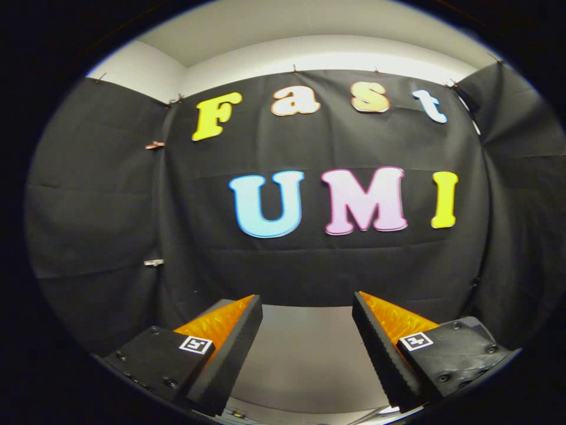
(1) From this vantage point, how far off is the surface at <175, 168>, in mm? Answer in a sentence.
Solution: The estimated depth of the surface at <175, 168> from the camera is 880 millimetres.
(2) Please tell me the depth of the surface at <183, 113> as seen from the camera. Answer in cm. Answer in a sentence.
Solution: The z-distance from the camera to the surface at <183, 113> is 89.6 centimetres.
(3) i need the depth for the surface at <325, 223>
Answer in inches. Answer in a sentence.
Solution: The depth of the surface at <325, 223> is 30.8 inches.
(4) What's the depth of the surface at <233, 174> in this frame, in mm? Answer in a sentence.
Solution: The distance from the camera to the surface at <233, 174> is 829 millimetres.
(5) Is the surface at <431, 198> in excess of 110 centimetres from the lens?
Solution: No.
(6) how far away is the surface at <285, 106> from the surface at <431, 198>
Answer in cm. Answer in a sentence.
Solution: The real-world distance between the surface at <431, 198> and the surface at <285, 106> is approximately 85.9 centimetres.
